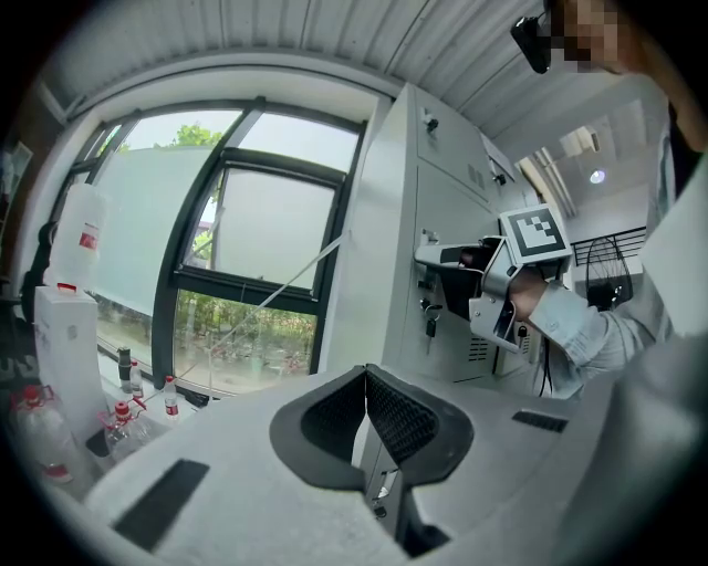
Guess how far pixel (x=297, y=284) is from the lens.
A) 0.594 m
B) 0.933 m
B)
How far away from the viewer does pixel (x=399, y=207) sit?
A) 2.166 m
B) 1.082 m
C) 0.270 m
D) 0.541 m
C)
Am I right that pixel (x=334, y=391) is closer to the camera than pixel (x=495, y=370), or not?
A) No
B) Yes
B)
